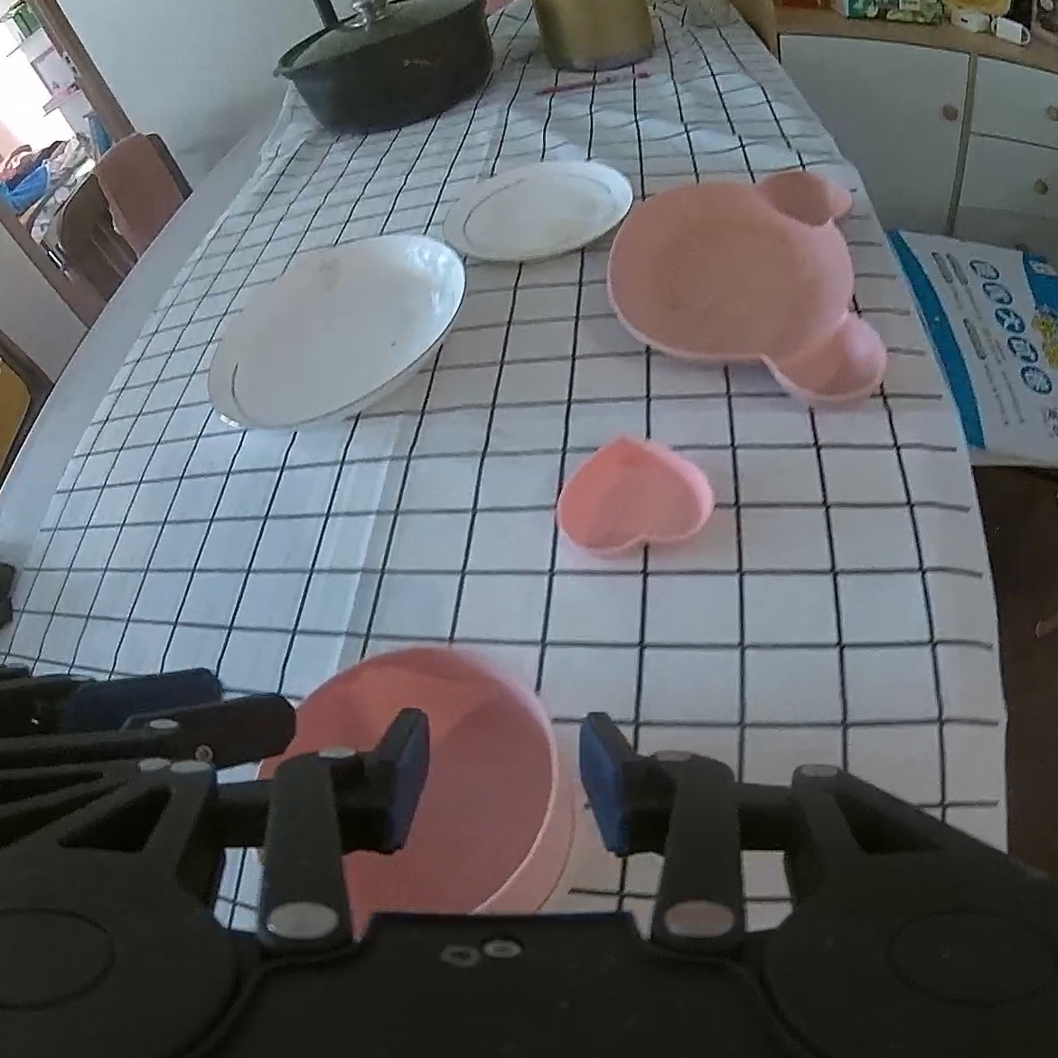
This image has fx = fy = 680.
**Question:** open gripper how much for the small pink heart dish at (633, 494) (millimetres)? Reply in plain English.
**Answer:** The real-world width of the small pink heart dish at (633, 494) is close to 78 millimetres.

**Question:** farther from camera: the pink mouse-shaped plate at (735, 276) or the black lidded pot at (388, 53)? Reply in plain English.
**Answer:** Of the two, the pink mouse-shaped plate at (735, 276) and the black lidded pot at (388, 53), the farther is the black lidded pot.

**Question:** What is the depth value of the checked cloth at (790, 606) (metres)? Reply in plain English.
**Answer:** In this image, the depth of the checked cloth at (790, 606) is roughly 0.302 metres.

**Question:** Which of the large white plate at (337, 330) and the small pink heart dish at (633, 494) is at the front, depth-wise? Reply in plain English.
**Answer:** Of the large white plate at (337, 330) and the small pink heart dish at (633, 494), the lower depth value goes to the small pink heart dish.

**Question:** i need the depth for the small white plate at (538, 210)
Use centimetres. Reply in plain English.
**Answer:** The small white plate at (538, 210) is at a depth of 50.5 centimetres.

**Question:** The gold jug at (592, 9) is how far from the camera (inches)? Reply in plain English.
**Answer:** Relative to the camera, the gold jug at (592, 9) sits at a depth of 23.1 inches.

